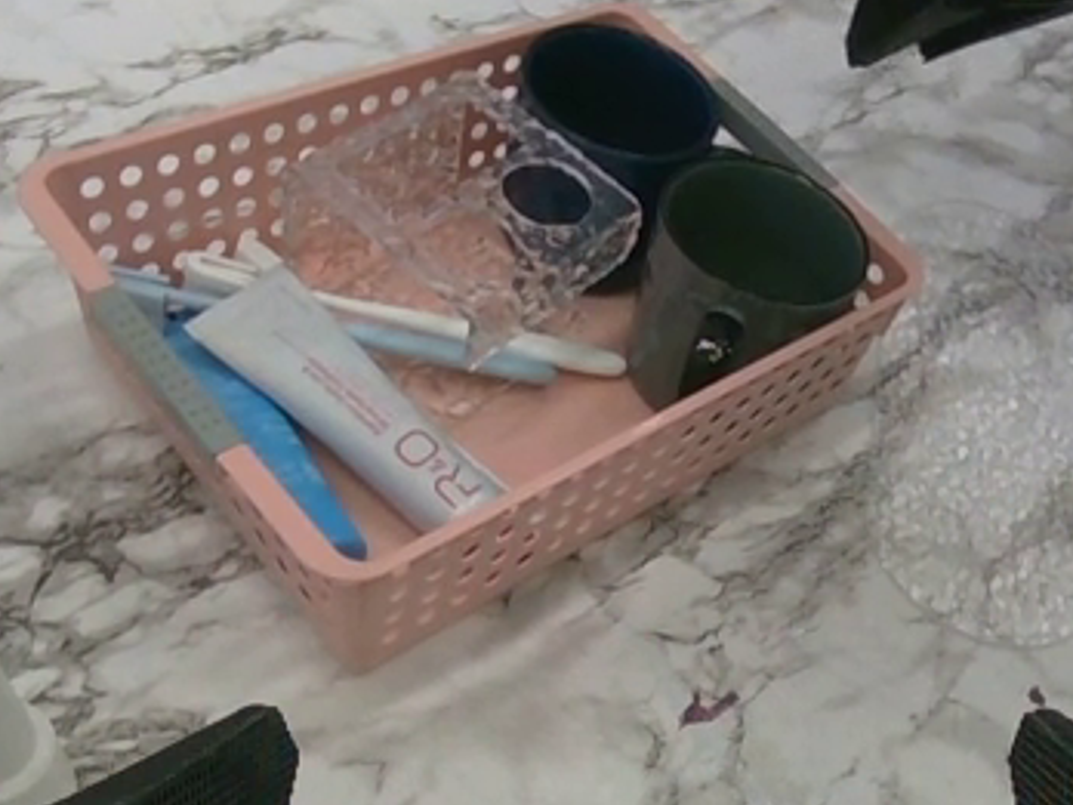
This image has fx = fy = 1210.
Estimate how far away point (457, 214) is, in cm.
54.1
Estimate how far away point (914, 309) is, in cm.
62.8
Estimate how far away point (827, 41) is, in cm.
74.6
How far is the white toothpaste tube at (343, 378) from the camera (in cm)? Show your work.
Physical size ≈ 3.8 cm
Endpoints: (303, 425), (365, 353)
Apparent size = sqrt((365 - 303)^2 + (425 - 353)^2) = 95 px
Depth = focal length * physical size / apparent size = 1210 * 3.8 / 95 = 48.4 cm
